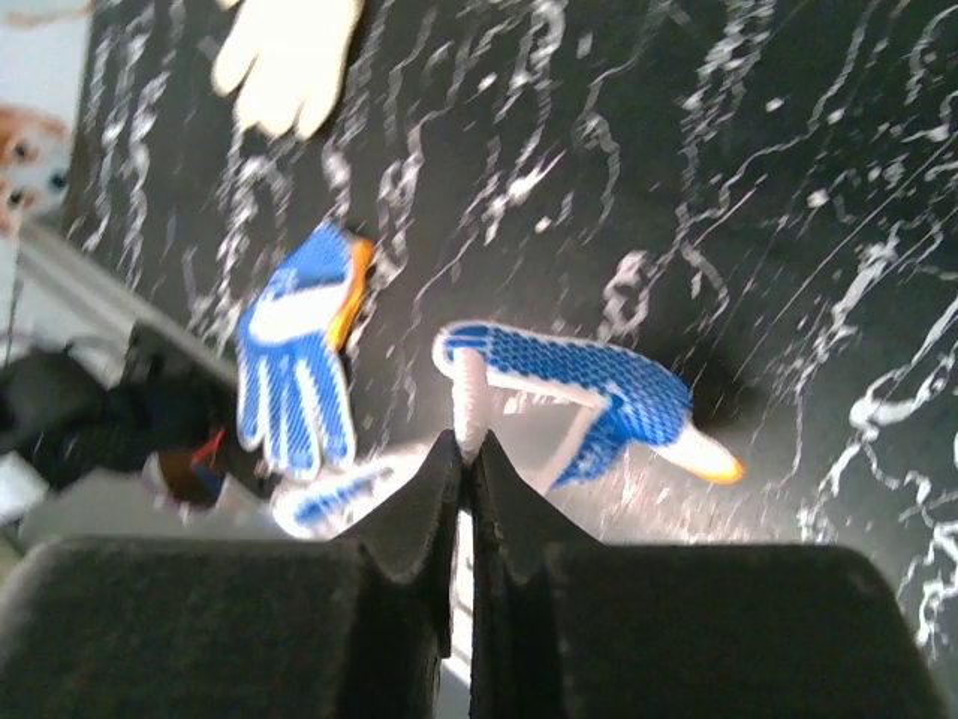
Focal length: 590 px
the blue-palmed glove seen at (577,391) side relative to gripper (left/right) = right
the blue-palmed glove seen at (577,391) range from camera (inches) = 8.6
